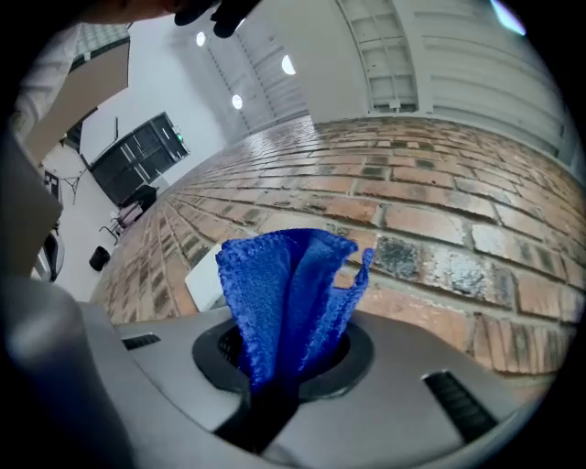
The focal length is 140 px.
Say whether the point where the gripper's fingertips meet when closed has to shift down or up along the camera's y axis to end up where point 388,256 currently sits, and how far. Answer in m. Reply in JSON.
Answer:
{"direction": "up", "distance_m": 0.026}

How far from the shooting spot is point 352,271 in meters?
0.135

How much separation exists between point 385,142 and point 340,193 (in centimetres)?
27.9

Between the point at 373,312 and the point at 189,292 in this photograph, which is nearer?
the point at 373,312

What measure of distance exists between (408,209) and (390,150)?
0.222 m

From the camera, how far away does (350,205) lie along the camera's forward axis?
19.8cm

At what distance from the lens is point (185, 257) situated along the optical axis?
0.261 metres

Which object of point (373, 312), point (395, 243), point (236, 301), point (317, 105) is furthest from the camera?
point (317, 105)

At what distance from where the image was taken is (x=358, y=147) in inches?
13.04

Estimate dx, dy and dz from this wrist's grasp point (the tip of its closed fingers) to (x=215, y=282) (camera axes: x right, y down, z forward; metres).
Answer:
(-0.106, 0.021, 0.072)

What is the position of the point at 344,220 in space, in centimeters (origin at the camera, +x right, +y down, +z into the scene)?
(7.0, -1.5, 18.4)

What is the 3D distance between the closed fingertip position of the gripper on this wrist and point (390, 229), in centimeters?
14.3

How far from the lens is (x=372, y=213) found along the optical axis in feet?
0.572

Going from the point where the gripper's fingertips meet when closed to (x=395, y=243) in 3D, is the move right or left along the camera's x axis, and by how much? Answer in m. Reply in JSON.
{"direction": "right", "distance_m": 0.122}

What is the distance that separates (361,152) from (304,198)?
8.50 inches

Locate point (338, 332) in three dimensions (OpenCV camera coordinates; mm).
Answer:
(24, 54, 63)

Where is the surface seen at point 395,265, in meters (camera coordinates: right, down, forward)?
(0.104, 0.035, 0.121)

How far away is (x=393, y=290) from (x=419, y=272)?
1.39 inches

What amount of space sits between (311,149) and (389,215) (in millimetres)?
375

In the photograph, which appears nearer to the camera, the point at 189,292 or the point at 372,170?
the point at 189,292

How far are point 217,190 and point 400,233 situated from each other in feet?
1.896

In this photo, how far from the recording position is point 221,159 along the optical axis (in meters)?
1.107

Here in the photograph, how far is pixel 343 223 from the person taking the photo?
0.181 m

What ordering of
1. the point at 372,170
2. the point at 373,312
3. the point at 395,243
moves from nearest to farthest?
the point at 373,312
the point at 395,243
the point at 372,170

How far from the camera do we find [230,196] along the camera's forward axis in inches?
15.36

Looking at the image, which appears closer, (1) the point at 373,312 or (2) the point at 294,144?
(1) the point at 373,312

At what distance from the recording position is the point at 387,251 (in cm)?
13.4
